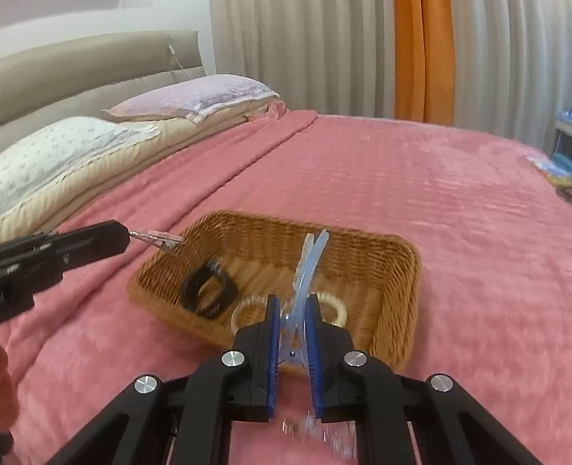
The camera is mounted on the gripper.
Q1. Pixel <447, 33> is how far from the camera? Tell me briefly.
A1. 125.7 centimetres.

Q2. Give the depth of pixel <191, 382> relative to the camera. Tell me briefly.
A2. Maybe 6.7 centimetres.

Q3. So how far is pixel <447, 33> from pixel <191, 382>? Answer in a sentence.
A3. I get 208.7 centimetres.

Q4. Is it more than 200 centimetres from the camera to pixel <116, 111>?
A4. no

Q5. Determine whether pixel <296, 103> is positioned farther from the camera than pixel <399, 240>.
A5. yes

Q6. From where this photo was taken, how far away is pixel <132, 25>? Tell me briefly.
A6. Roughly 111.9 centimetres from the viewpoint.

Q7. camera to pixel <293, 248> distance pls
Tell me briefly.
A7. Approximately 35.5 centimetres.

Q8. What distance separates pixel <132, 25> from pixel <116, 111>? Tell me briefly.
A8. Estimated: 81.7 centimetres.

